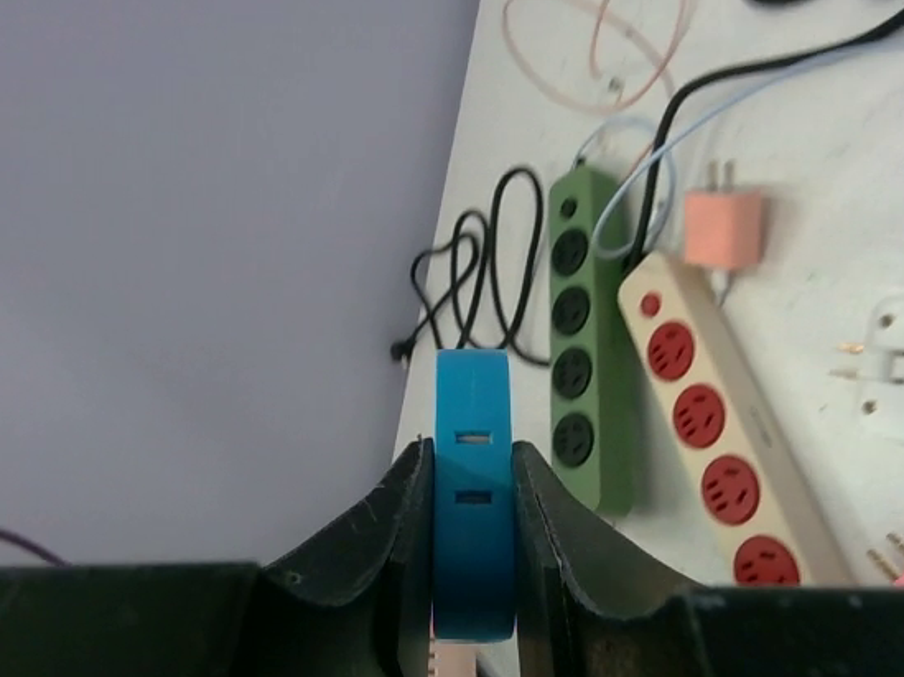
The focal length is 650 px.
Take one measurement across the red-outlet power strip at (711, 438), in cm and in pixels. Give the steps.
Physical size ≈ 5.3 cm
Edges: (680, 454), (769, 410)
Size in the image = √((769 - 680)² + (454 - 410)²) = 99 px
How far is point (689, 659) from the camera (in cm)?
3.2
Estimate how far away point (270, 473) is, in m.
0.805
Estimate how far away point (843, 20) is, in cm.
33.9
